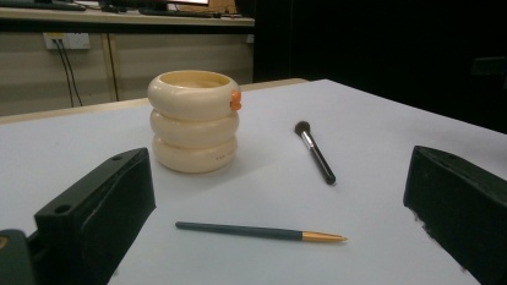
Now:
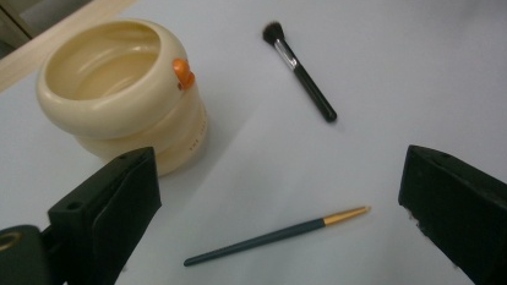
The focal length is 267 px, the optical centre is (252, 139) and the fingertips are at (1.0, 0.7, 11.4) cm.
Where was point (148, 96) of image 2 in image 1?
[211, 97]
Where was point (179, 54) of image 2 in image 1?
[237, 90]
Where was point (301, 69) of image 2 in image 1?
[316, 148]
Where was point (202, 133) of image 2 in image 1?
[229, 155]
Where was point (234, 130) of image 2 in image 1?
[252, 167]
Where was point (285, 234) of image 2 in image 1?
[265, 232]
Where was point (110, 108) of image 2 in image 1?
[185, 96]
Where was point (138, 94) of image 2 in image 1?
[206, 94]
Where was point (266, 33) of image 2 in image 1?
[297, 126]
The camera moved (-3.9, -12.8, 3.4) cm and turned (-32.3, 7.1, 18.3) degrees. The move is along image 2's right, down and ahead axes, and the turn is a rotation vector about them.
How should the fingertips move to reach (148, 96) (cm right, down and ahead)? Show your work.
In image 1: (211, 97)
Lens distortion: small
Corrected for the turn = (211, 97) rotated by (32.3, -7.1, -18.3) degrees = (114, -67)
Shift in y = -67 - 96 = -163 px
Pixels from centre = -67 - 139 = -206 px
Depth = (focal length * move down - pixels from centre * move ahead) / shift = (267 * (-12.8) - (-206) * 3.4) / (-163) = (-3417.6 - (-700.4)) / (-163) = -2717.2 / (-163) = 16.7 cm
Right of the camera = (x - centre x) * depth / focal length = (148 - 252) * 16.7 / 267 = -6.5 cm
Down from the camera = (y - centre y) * depth / focal length = (96 - 139) * 16.7 / 267 = -2.7 cm
Offset = (right, down, depth) - fingertips = (-6.5, -2.7, 16.7) - (1.0, 0.7, 11.4) = (-7.5, -3.4, 5.3) cm
Would the fingertips close on that exact spot? no
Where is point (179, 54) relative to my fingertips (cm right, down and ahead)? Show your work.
In image 1: (237, 90)
Lens distortion: small
Corrected for the turn = (237, 90) rotated by (32.3, -7.1, -18.3) degrees = (142, -90)
Shift in y = -90 - 54 = -144 px
Pixels from centre = -90 - 139 = -229 px
Depth = (focal length * move down - pixels from centre * move ahead) / shift = (267 * (-12.8) - (-229) * 3.4) / (-144) = (-3417.6 - (-778.6)) / (-144) = -2639 / (-144) = 18.3 cm
Right of the camera = (x - centre x) * depth / focal length = (179 - 252) * 18.3 / 267 = -5.0 cm
Down from the camera = (y - centre y) * depth / focal length = (54 - 139) * 18.3 / 267 = -5.8 cm
Offset = (right, down, depth) - fingertips = (-5.0, -5.8, 18.3) - (1.0, 0.7, 11.4) = (-6.0, -6.5, 6.9) cm
Would the fingertips close on that exact spot? no
